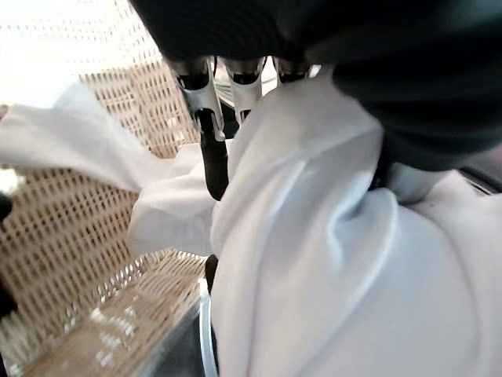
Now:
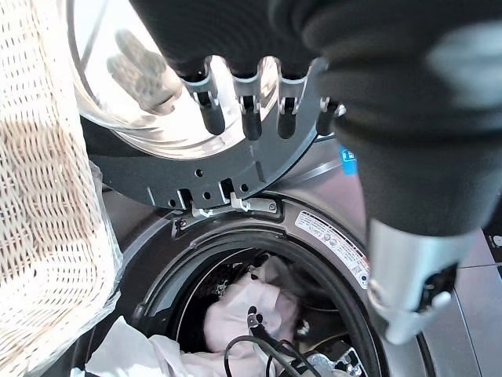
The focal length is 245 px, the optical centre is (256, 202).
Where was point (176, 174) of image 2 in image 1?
hidden
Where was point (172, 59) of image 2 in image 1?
on the gripper
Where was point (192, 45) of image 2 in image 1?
on the gripper
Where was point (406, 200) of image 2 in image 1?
on the gripper
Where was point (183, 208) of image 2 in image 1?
hidden
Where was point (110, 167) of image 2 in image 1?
hidden
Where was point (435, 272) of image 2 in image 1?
moved
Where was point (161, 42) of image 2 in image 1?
on the gripper
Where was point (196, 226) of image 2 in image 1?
hidden
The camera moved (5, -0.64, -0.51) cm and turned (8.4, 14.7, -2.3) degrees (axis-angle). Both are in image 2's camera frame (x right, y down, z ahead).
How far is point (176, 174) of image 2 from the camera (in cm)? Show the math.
Match in image 1: hidden, so can't triangulate
Depth ≈ 34.5 cm
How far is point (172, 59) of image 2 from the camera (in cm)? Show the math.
Match in image 1: it moves with the camera, so can't triangulate
Depth ≈ 8.7 cm
